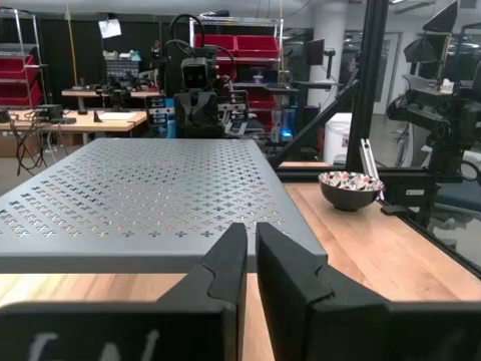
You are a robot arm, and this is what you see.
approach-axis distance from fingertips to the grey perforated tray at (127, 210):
11.4 cm
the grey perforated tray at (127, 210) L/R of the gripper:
left
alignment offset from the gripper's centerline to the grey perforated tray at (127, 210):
7.8 cm to the left / 4.1 cm down
